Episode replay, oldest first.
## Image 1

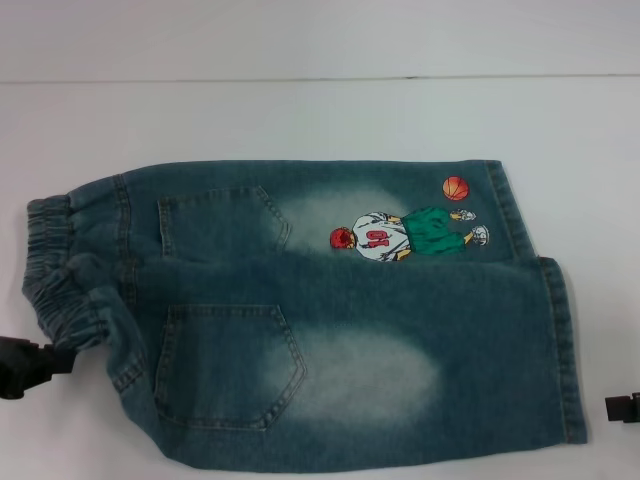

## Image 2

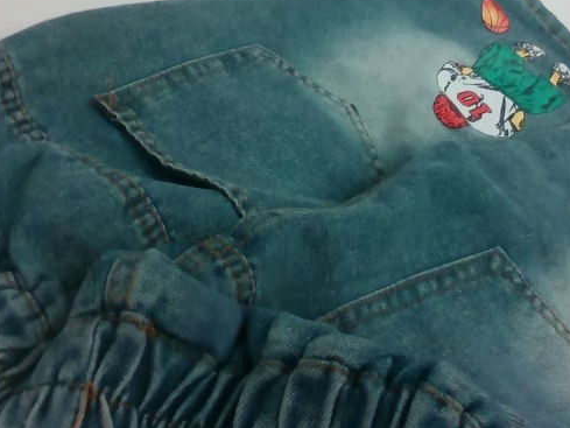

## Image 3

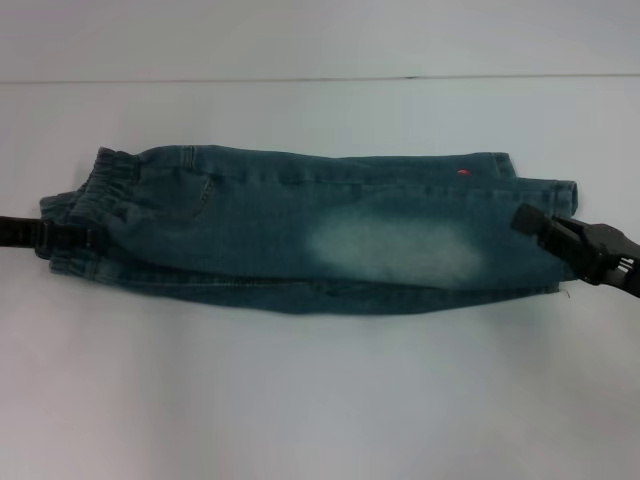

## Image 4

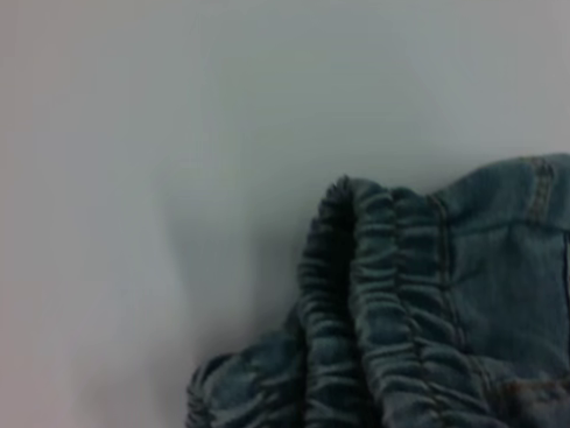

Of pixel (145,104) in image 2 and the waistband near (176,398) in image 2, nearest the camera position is the waistband near (176,398) in image 2.
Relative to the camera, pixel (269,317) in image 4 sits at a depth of 25.6 cm.
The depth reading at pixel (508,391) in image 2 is 30.9 cm.
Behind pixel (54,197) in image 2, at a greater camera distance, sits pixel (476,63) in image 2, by 21.5 cm.
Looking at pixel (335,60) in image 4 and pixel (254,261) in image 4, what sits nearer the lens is pixel (254,261) in image 4.
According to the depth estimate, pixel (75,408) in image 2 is 21.3 cm from the camera.
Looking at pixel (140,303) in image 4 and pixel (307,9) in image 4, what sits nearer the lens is pixel (140,303) in image 4.
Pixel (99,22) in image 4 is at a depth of 30.9 cm.
